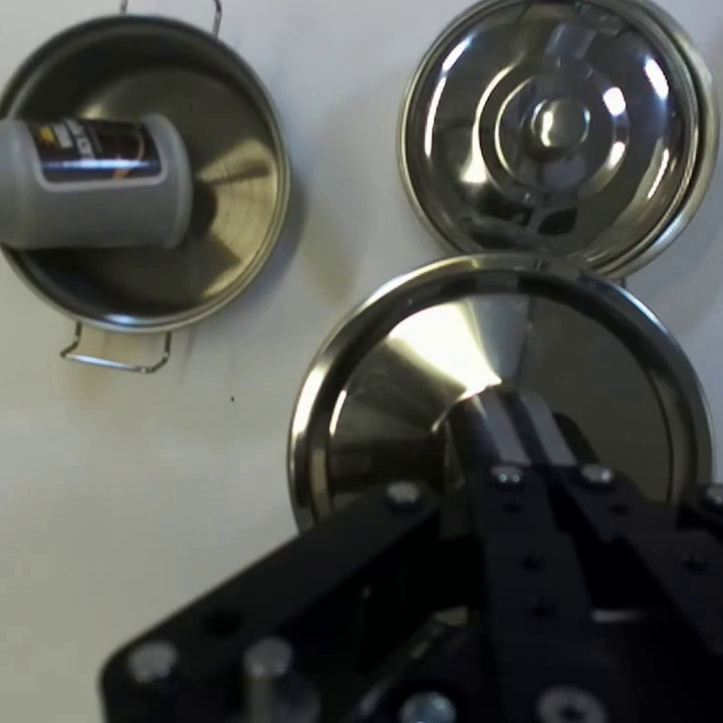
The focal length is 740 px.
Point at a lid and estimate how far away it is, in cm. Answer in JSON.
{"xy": [557, 118], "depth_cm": 22.1}
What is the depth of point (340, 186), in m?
0.257
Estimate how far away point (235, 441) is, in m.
0.269
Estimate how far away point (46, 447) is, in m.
0.274
